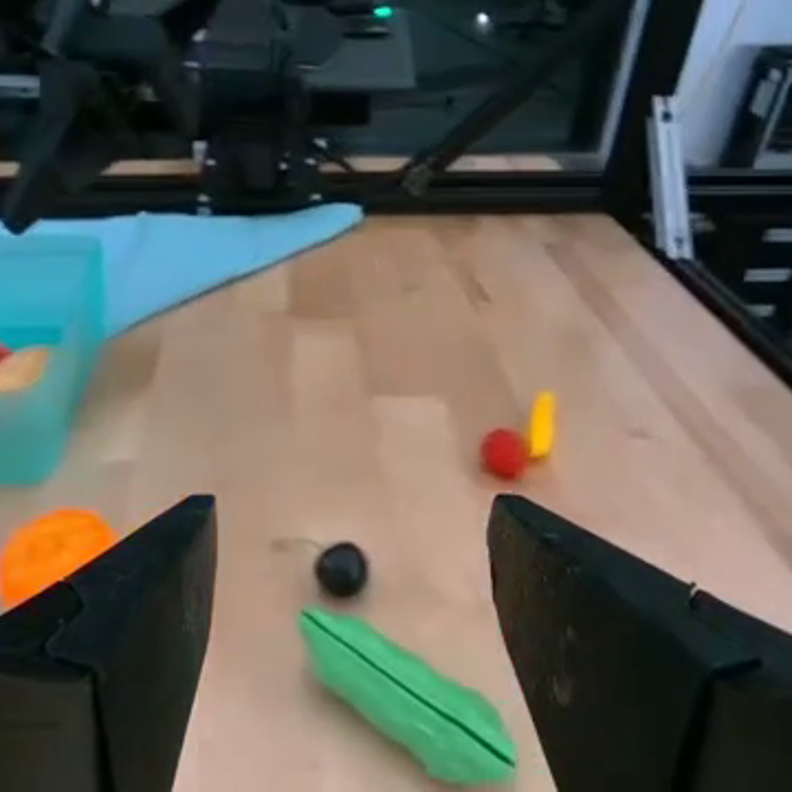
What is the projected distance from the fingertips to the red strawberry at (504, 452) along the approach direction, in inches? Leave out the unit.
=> 10.1
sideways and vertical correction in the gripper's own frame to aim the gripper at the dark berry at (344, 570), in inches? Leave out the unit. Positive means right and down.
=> [+0.5, +4.8]
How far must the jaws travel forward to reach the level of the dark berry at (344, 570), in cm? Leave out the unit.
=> 17.5
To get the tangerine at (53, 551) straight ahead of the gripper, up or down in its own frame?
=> down
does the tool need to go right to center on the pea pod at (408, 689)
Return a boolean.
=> true
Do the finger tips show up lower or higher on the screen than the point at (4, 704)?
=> higher
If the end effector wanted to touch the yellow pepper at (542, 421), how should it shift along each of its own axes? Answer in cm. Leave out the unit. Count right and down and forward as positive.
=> [+13.3, +9.5, +28.8]
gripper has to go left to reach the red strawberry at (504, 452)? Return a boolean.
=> false
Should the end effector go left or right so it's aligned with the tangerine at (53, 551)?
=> left
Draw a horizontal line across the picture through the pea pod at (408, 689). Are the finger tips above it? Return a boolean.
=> true
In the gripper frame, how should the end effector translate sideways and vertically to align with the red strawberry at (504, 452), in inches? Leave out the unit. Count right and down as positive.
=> [+4.1, +4.0]
